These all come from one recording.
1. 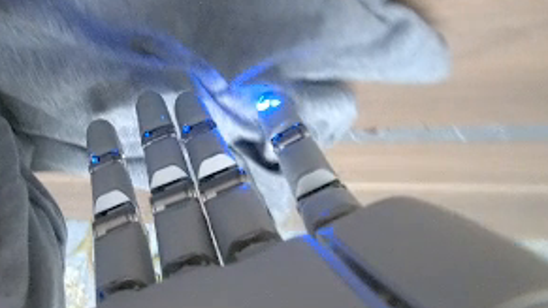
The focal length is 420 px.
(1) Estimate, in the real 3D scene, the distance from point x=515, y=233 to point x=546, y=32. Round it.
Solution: 36 cm
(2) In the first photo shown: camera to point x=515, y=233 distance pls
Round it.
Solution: 52 cm
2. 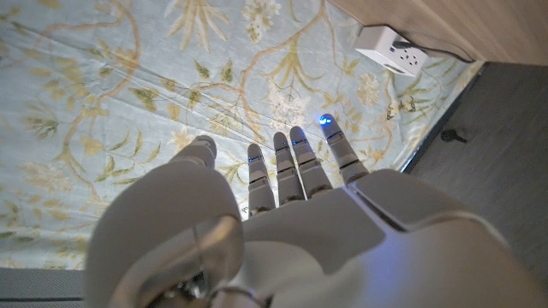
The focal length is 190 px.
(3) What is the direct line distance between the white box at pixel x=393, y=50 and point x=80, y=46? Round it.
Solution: 59 cm
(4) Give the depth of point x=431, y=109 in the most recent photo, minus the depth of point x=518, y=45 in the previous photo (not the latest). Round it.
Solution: 32 cm
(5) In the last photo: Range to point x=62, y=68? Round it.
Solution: 35 cm
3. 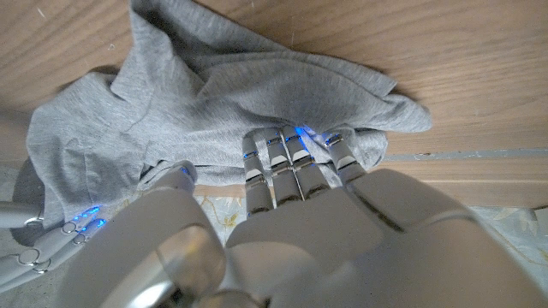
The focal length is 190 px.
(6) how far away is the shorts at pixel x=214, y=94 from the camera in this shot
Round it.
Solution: 13 cm
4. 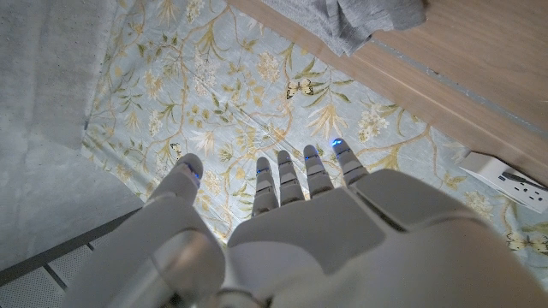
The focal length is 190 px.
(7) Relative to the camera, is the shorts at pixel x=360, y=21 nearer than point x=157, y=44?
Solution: yes
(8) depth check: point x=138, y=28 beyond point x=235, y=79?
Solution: yes
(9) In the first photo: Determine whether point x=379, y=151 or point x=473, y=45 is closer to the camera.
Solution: point x=473, y=45
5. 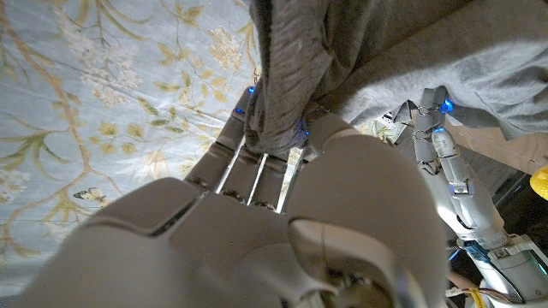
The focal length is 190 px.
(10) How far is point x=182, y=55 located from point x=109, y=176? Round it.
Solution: 32 cm
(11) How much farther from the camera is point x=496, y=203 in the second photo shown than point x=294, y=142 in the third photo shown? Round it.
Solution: 96 cm
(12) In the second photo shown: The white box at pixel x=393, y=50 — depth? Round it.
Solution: 39 cm
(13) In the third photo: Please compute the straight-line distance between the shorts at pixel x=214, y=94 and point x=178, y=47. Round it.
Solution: 3 cm
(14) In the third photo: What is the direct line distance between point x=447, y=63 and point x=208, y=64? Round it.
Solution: 15 cm
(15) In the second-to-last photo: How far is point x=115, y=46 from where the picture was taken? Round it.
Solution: 79 cm
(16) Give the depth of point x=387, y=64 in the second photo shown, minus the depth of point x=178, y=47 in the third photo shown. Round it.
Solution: 32 cm
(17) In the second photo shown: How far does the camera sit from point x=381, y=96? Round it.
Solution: 53 cm
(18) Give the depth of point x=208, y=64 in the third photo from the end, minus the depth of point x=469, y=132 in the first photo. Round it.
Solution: -17 cm
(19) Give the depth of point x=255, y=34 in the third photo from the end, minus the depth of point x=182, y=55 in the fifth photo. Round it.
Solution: -31 cm
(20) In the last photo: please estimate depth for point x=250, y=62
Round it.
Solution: 49 cm
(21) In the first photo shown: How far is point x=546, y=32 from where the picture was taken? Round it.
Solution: 21 cm
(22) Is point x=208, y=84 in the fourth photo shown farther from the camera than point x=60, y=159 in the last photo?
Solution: yes
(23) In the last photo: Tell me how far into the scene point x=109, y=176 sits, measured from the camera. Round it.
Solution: 46 cm
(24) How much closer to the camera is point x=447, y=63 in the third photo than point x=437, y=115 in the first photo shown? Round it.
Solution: 16 cm
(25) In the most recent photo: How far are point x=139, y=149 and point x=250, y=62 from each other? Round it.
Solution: 34 cm
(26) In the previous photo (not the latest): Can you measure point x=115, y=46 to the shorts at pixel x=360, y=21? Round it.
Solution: 98 cm
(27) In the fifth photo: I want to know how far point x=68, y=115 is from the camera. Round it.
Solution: 38 cm
